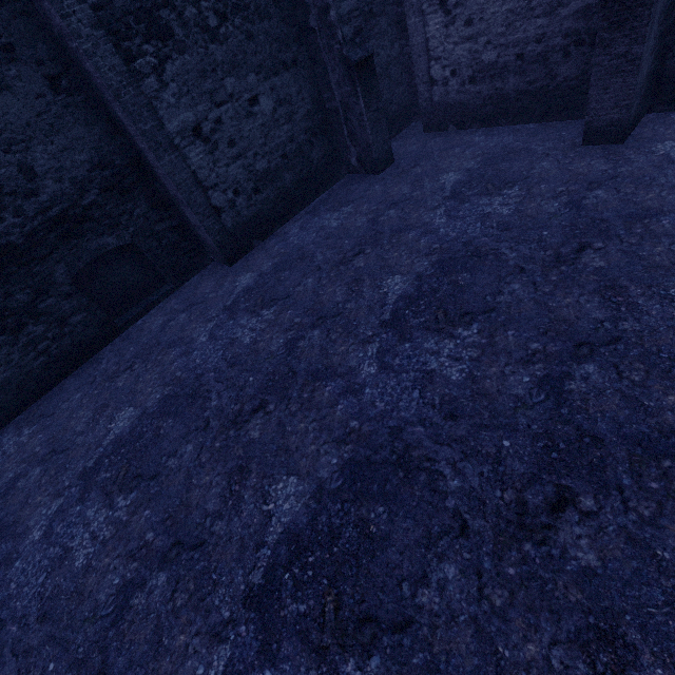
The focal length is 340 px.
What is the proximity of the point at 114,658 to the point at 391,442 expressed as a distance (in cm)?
315

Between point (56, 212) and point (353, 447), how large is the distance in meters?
6.46

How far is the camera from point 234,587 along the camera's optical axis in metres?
3.07

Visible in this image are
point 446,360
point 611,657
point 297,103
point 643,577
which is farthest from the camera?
point 297,103

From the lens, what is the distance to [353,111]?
24.6 feet

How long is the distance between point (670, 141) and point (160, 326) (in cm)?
935

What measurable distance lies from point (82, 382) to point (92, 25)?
574 cm

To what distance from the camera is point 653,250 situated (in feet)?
13.1

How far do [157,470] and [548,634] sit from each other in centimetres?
424

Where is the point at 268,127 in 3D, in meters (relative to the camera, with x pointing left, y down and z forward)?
(1.46, -4.46, 7.15)

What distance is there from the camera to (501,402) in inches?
133

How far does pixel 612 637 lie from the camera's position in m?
2.12

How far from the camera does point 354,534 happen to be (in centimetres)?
303

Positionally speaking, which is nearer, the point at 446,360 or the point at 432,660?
the point at 432,660

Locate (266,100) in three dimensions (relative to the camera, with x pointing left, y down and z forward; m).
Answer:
(1.46, -4.87, 6.94)

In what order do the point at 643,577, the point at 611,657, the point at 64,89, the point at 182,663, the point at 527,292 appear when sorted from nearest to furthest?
the point at 611,657, the point at 643,577, the point at 182,663, the point at 527,292, the point at 64,89

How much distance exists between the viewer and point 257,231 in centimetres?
777

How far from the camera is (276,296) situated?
241 inches

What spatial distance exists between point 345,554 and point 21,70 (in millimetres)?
7901

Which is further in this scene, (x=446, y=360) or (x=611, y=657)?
(x=446, y=360)

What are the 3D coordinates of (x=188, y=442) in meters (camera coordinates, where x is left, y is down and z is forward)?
(1.97, 1.39, 4.46)

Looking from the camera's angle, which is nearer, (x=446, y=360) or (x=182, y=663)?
(x=182, y=663)

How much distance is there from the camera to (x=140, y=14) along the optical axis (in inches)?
206
